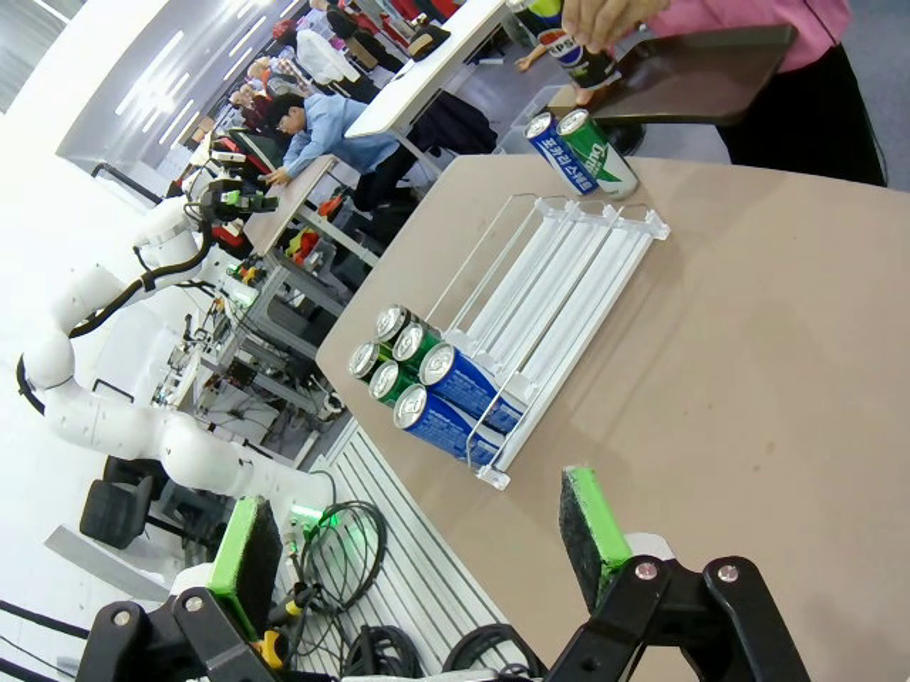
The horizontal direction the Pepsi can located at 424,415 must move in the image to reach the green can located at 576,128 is right.
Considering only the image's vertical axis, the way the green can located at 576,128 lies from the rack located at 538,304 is up.
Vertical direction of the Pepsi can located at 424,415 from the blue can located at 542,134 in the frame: down
